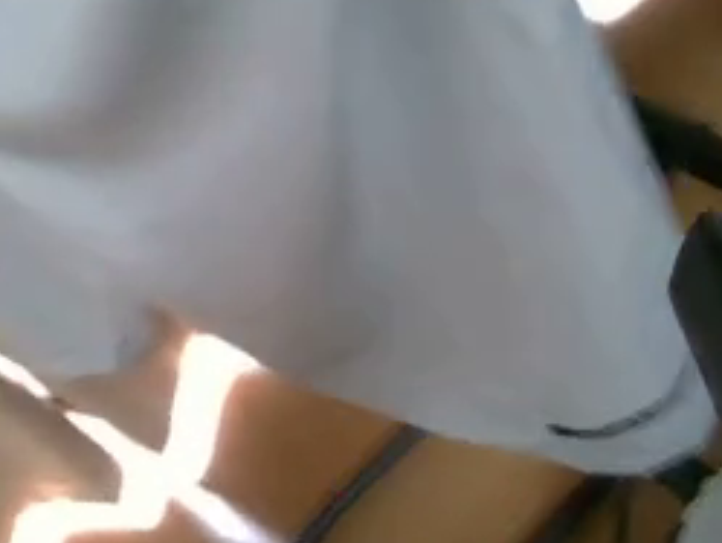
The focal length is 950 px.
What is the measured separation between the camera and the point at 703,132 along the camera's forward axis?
914 mm

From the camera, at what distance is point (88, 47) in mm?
336

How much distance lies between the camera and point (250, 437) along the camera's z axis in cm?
94.8

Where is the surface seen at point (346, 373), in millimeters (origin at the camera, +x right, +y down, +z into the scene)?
(-9, 56, 522)

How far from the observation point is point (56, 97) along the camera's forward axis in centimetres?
35.4

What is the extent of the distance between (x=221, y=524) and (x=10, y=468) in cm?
20.9

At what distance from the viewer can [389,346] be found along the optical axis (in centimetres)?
49.8

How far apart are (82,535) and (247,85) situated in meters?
0.714

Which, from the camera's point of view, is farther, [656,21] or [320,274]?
[656,21]

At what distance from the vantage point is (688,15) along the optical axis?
0.993 meters

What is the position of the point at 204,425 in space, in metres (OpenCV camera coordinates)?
(-0.165, 0.160, 0.974)

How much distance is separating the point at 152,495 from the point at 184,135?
2.119 ft

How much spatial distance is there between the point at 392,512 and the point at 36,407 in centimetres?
33.7

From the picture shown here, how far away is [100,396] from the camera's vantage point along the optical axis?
88.7 centimetres

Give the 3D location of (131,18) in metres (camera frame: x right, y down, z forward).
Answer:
(-0.081, -0.089, 0.329)

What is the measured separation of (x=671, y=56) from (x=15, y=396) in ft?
2.328

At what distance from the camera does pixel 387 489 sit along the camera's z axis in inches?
34.53

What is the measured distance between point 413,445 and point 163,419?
0.845ft

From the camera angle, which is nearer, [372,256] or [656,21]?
[372,256]

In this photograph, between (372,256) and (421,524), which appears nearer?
(372,256)

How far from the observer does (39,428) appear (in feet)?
2.755
